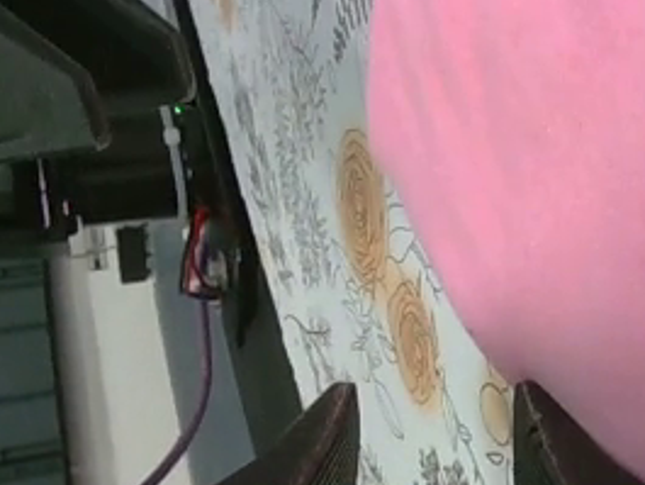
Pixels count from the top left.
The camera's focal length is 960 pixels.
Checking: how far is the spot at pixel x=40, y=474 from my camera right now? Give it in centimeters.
About 259.0 centimeters

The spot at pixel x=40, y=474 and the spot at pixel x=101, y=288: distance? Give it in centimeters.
About 57.9 centimeters

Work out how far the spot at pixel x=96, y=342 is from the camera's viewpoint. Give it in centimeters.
About 282.3 centimeters

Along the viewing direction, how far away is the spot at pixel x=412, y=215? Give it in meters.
About 0.163 meters

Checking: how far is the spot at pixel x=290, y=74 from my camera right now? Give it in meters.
About 0.288 meters

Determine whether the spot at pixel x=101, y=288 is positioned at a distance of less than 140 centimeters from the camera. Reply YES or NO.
NO

